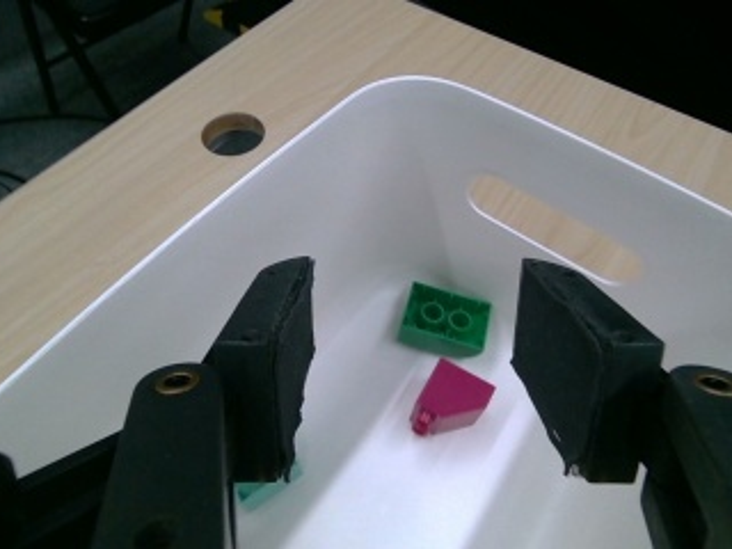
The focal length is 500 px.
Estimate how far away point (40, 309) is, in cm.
30.3
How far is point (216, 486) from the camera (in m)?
0.05
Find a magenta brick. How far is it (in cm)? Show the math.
Location: (458, 394)
Edge pixels: (436, 430), (468, 372)
Apparent span = √((468 − 436)² + (430 − 372)²) = 66 px
Real span ≈ 3.4 cm
Distance from the camera = focal length × real span / apparent span = 500 × 3.4 / 66 = 25.8 cm
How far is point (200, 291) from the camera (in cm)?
17.8
